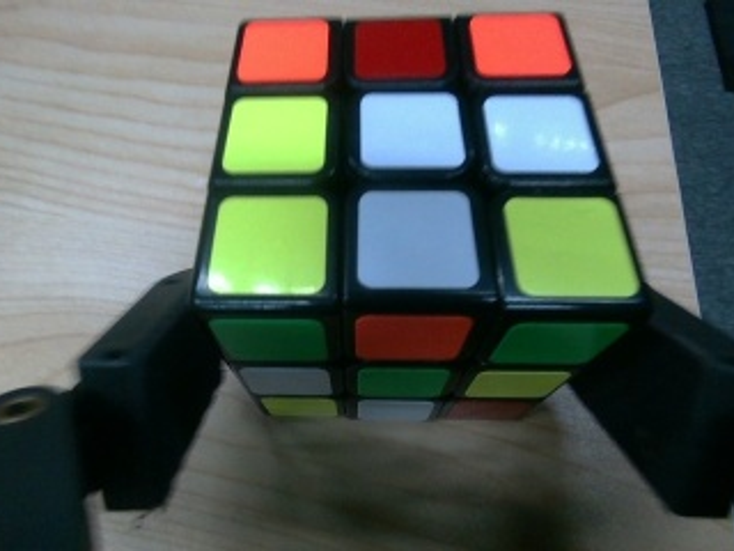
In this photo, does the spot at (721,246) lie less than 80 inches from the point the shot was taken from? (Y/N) Y.
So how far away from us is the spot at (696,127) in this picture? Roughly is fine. 41 inches.
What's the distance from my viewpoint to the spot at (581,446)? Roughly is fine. 4 inches.
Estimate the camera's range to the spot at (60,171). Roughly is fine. 6 inches.
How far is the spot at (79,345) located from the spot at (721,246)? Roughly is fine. 42 inches.
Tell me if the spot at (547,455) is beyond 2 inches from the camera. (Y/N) Y.
